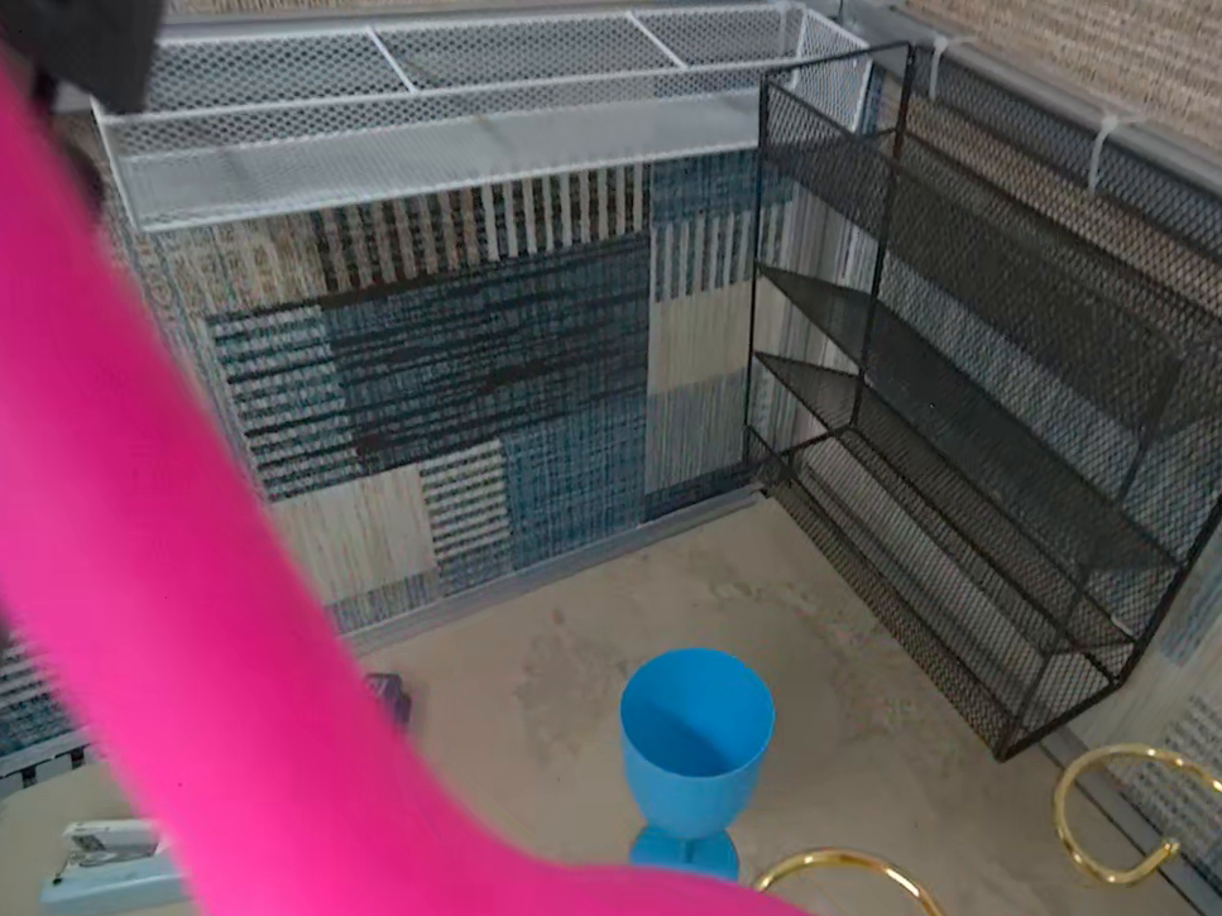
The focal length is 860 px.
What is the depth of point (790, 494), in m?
0.77
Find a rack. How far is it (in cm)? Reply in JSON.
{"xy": [327, 113], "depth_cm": 45.7}
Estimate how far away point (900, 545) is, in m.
0.73
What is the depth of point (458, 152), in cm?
48.0
